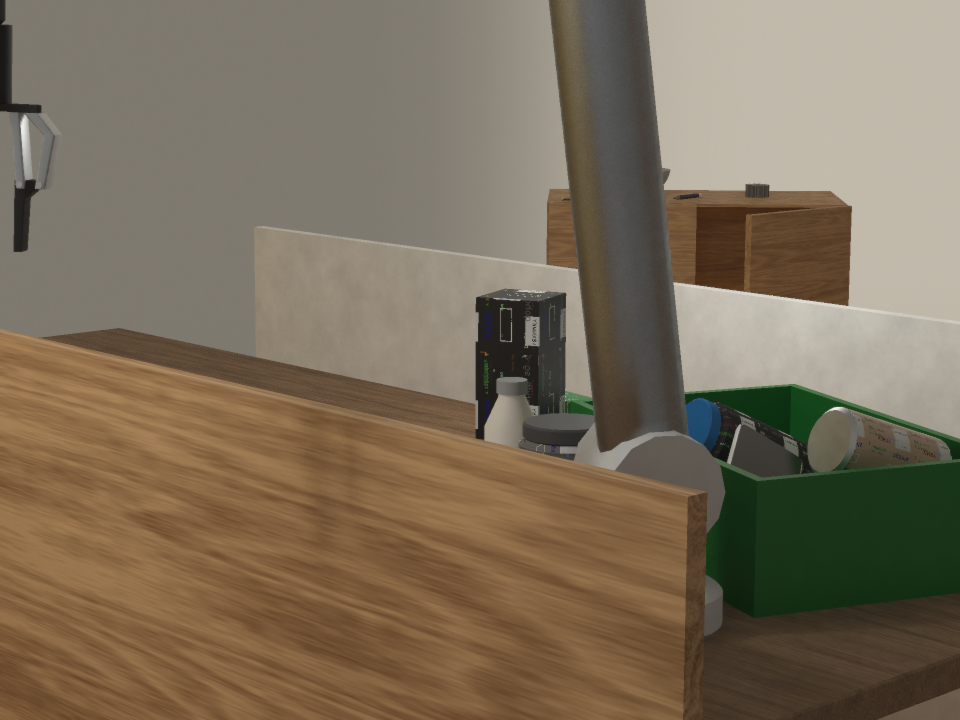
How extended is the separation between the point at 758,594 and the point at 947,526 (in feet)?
0.64

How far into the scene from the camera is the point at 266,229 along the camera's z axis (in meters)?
3.46

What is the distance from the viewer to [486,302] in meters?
2.15

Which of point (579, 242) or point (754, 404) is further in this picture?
point (754, 404)

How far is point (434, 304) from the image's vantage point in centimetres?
316.9

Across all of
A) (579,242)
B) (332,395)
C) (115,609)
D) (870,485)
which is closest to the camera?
(579,242)

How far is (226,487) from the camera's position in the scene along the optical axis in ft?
5.95

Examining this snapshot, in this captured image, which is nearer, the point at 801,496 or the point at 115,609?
the point at 801,496

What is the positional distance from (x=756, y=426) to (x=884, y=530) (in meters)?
0.27

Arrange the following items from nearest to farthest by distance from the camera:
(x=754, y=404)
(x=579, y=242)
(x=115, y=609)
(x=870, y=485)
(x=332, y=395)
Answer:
(x=579, y=242) → (x=870, y=485) → (x=115, y=609) → (x=754, y=404) → (x=332, y=395)

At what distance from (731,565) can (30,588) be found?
2.376ft

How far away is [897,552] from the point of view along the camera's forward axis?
1824 millimetres

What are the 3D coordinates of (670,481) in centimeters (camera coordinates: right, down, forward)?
(15.4, 9.8, 168.7)

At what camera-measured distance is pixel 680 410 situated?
170.7 cm

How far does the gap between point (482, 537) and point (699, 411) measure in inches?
21.00

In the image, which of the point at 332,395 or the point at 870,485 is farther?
the point at 332,395

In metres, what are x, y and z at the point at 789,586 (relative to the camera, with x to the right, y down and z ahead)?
(0.265, 0.194, 1.788)

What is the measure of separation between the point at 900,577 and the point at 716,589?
19.4 cm

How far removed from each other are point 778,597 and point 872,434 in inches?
6.95

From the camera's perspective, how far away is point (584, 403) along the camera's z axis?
2.09 metres

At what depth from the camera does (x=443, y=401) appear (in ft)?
8.94

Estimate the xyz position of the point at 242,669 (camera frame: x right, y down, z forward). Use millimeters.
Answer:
(-208, 271, 1826)

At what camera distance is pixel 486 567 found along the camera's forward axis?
1572 millimetres
